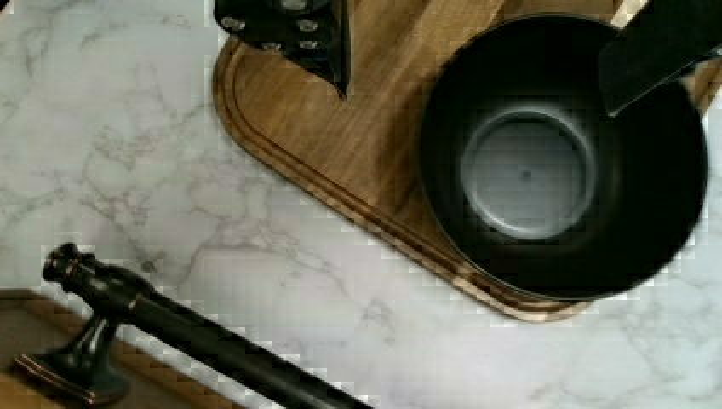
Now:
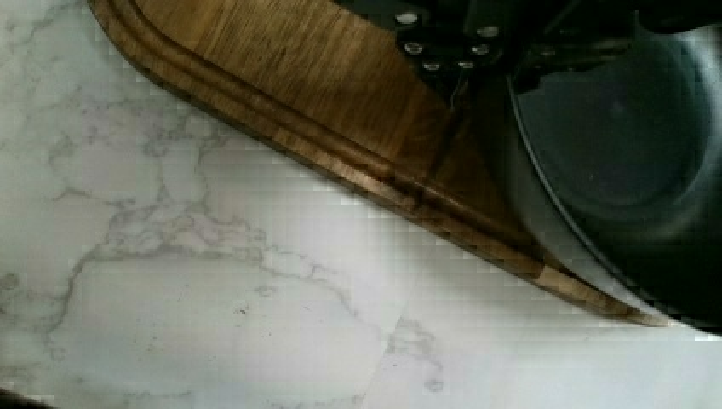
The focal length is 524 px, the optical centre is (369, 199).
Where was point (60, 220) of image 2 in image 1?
[190, 224]
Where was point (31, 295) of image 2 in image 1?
[172, 263]
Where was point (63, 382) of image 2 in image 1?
hidden
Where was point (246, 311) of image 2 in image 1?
[284, 284]
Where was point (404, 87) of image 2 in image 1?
[384, 164]
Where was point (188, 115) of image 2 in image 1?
[263, 171]
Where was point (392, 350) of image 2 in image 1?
[366, 317]
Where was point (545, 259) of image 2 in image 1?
[458, 273]
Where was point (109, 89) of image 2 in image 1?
[222, 154]
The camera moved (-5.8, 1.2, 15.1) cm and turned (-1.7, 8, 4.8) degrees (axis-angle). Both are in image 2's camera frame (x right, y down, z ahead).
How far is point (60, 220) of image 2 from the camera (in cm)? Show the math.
Match in image 1: (190, 224)
Lens distortion: small
Without the rotation = (190, 224) rotated by (1.7, -8, -4.8) degrees = (106, 228)
Shift in x = 106 - 60 = 46 px
Pixels from centre = 106 - 369 = -263 px
Depth = (focal length * move right - pixels from centre * move ahead) / shift = (524 * (-5.8) - (-263) * 15.1) / 46 = (-3039.2 - (-3971.3)) / 46 = 932.1 / 46 = 20.3 cm
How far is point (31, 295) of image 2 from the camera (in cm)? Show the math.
Match in image 1: (172, 263)
Lens distortion: small
Without the rotation = (172, 263) rotated by (1.7, -8, -4.8) degrees = (90, 271)
Shift in x = 90 - 31 = 59 px
Pixels from centre = 90 - 369 = -279 px
Depth = (focal length * move right - pixels from centre * move ahead) / shift = (524 * (-5.8) - (-279) * 15.1) / 59 = (-3039.2 - (-4212.9)) / 59 = 1173.7 / 59 = 19.9 cm
